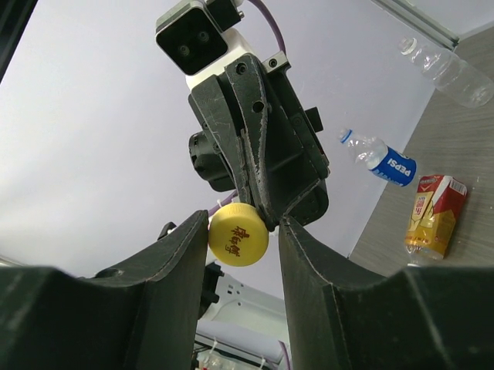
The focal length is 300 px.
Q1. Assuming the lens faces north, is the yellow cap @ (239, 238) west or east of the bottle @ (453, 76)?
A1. west

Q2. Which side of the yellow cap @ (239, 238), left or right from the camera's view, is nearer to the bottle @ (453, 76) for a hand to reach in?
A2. right

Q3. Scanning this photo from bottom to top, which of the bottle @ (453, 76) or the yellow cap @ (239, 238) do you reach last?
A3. the bottle

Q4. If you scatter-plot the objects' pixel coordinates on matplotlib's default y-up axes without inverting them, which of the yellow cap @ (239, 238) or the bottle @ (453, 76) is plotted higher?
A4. the yellow cap

